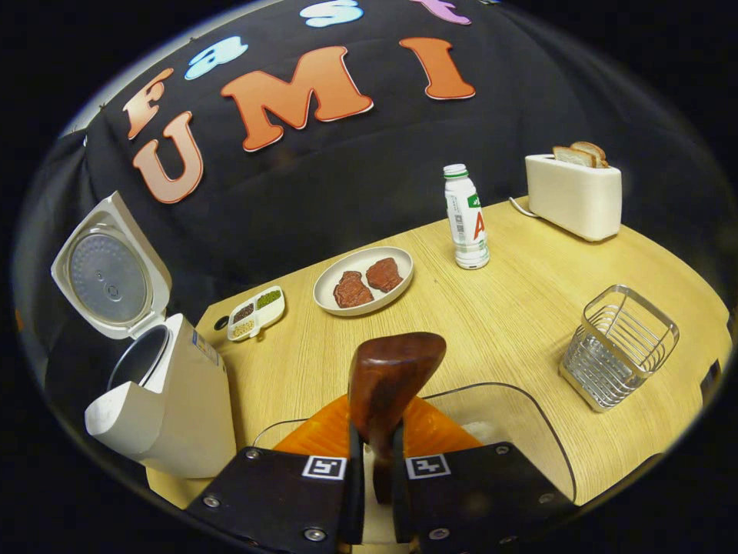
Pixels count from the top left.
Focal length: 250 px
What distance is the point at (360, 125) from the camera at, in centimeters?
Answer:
52.8 cm, roughly.
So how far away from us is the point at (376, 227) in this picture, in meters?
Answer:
It's roughly 0.709 m from the lens.
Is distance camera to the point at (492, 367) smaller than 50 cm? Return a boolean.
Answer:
True
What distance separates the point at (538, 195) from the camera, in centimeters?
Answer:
About 41.9 cm.
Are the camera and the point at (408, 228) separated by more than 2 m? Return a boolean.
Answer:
False
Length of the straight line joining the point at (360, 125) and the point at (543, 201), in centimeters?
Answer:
It comes to 49.2 cm.
